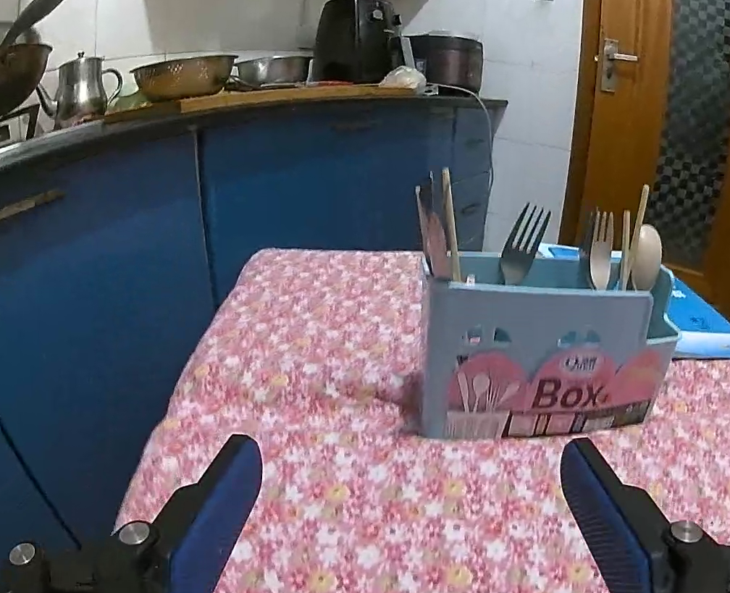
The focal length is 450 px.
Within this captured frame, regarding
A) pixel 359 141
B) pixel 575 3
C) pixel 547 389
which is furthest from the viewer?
pixel 575 3

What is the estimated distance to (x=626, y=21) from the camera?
1.021 metres

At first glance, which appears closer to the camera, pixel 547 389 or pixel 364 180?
pixel 547 389

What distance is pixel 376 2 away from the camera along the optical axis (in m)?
1.044

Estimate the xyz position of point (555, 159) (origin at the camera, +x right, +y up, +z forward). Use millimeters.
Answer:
(668, 503, 1446)

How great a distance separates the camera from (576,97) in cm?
130.5

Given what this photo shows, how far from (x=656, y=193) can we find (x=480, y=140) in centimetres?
62.5

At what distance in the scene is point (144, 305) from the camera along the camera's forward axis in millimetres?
557

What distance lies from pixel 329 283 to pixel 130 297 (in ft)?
0.902

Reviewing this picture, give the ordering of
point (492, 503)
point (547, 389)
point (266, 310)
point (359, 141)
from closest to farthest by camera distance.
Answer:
point (492, 503) → point (547, 389) → point (266, 310) → point (359, 141)

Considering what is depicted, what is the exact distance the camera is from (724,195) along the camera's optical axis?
42.98 inches

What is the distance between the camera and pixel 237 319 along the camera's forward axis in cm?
42.6

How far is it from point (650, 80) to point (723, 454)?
131.2 cm

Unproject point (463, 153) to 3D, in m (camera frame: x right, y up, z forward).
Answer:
(0.297, 0.448, 1.318)

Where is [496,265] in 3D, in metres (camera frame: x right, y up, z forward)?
(0.092, 0.022, 0.303)

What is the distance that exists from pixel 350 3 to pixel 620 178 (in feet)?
3.242

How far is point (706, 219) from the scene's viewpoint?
115.5 cm

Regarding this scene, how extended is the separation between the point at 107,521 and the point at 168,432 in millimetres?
438

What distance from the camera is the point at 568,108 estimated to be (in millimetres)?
1346

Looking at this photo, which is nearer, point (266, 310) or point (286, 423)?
point (286, 423)

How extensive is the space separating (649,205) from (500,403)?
1341 millimetres

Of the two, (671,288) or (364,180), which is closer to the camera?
(671,288)

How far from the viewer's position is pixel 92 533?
519 millimetres
